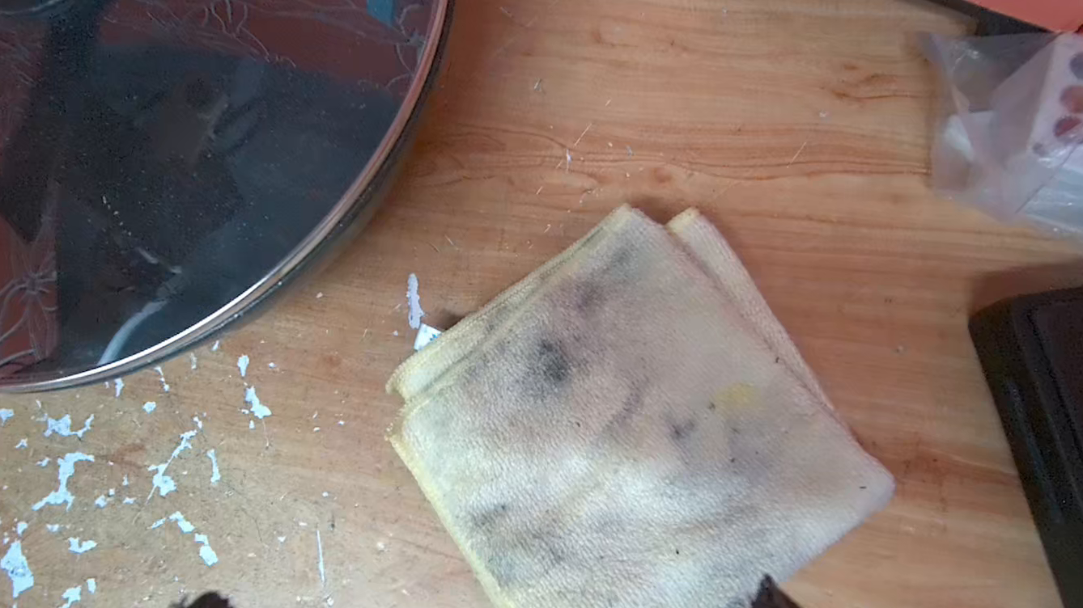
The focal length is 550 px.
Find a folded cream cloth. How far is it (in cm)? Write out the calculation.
Location: (633, 459)
Opposite edges: (467, 560), (793, 343)
Span in pixels = √((793 − 467)² + (560 − 343)²) = 392 px
Real span ≈ 16.5 cm
Depth = focal length × real span / span in pixels = 550 × 16.5 / 392 = 23.2 cm
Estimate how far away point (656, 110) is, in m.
0.280
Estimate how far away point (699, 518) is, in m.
0.225
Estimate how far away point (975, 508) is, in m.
0.221
